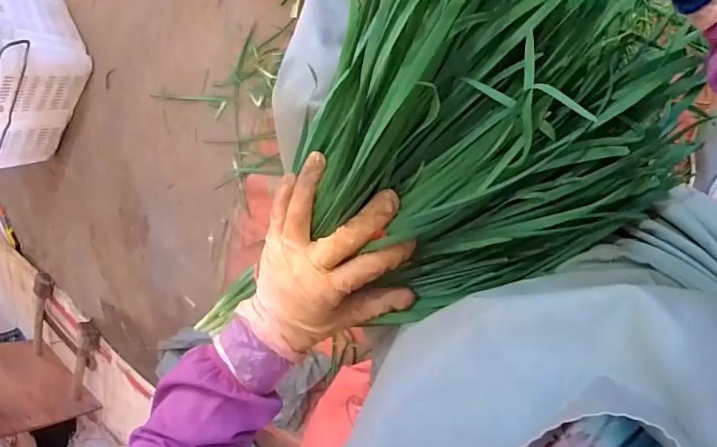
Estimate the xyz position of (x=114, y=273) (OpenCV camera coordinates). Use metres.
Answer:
(-0.732, 0.175, 1.341)

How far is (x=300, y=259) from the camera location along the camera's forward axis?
1.157 ft

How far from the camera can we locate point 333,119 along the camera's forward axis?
1.177 feet

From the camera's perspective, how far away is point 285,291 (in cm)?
36.2

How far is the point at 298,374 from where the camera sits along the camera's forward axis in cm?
104.6

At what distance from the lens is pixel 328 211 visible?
35.3 cm

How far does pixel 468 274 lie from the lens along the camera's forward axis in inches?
14.84

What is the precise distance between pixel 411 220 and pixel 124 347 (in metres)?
1.359

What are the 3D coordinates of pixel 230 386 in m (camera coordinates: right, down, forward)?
(-0.101, 0.128, 0.358)

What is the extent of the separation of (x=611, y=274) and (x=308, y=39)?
0.330 metres

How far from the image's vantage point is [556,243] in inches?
14.08

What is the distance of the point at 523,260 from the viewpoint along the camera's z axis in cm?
36.5

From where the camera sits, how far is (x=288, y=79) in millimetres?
412

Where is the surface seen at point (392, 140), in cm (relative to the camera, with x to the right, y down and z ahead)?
(2.1, -5.3, 31.1)
